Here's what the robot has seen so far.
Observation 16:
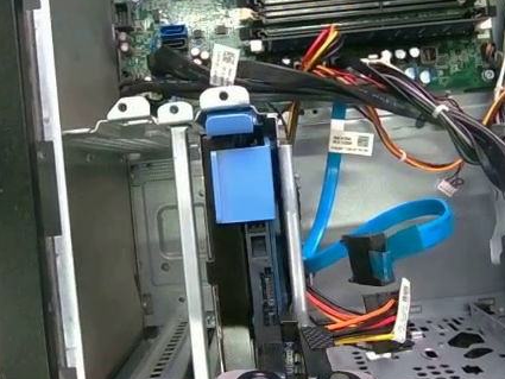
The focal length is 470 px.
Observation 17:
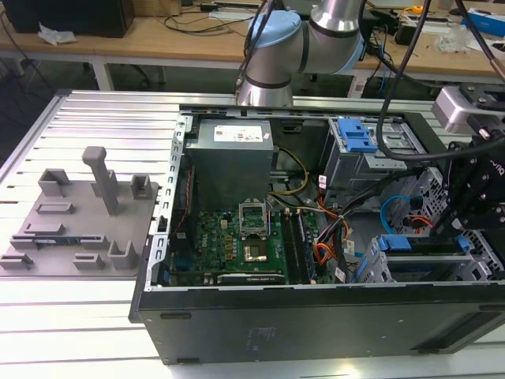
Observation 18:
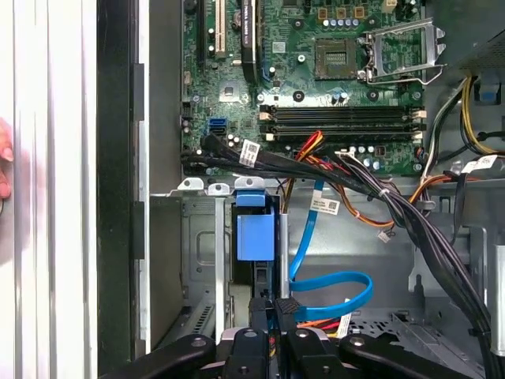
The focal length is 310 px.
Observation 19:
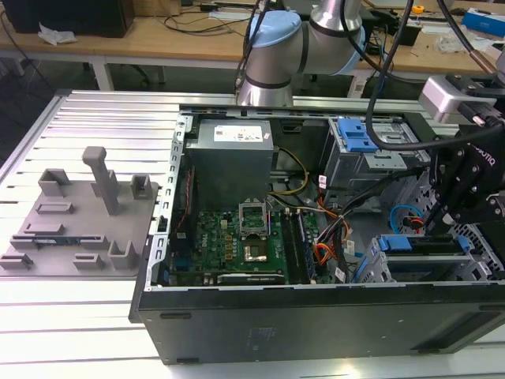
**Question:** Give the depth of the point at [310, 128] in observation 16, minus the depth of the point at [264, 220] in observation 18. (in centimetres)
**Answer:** 13.8

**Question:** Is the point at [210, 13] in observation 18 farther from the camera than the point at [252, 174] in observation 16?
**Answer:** yes

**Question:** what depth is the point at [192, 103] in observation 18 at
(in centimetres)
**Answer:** 32.1

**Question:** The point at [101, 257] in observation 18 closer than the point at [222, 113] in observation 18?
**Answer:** yes

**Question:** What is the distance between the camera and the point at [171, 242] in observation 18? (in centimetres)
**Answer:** 29.1

